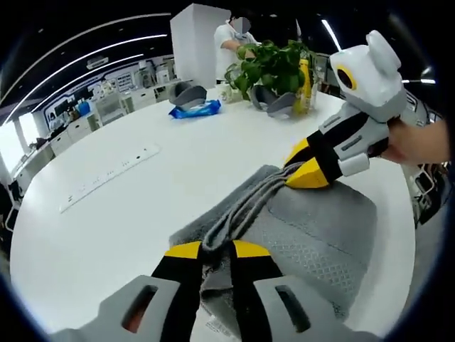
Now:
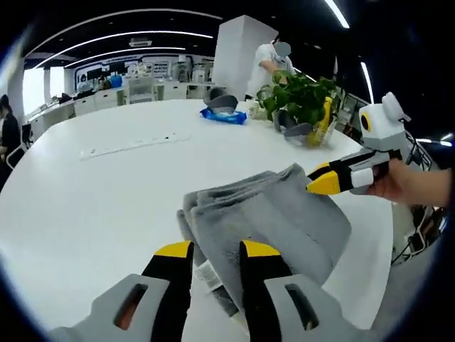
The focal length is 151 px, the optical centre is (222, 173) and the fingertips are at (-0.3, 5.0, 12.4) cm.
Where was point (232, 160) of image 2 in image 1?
[216, 162]
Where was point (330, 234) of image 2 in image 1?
[351, 230]
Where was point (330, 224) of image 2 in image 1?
[348, 218]
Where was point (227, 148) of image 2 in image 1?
[207, 148]
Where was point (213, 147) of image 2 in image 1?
[191, 152]
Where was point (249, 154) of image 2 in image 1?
[234, 148]
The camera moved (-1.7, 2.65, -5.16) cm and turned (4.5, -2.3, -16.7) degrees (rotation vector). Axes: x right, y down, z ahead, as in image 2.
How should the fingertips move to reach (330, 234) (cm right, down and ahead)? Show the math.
Match in image 1: (351, 230)
Lens distortion: too large to triangulate
Depth by eye ≈ 14.0 cm
Right of the camera ≈ 13.4 cm
Down from the camera ≈ 7.6 cm
From the fingertips = (right, down, depth) - fingertips = (13.4, 7.6, 14.0) - (-0.3, 5.0, 12.4) = (13.7, 2.6, 1.6) cm
Between the fingers? no
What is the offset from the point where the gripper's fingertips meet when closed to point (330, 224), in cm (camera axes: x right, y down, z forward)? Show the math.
Match in image 1: (348, 218)
Lens distortion: too large to triangulate
Depth by eye ≈ 14.7 cm
Right of the camera ≈ 13.7 cm
Down from the camera ≈ 6.5 cm
From the fingertips = (right, down, depth) - fingertips = (13.7, 6.5, 14.7) - (-0.3, 5.0, 12.4) = (14.0, 1.5, 2.3) cm
Between the fingers? no
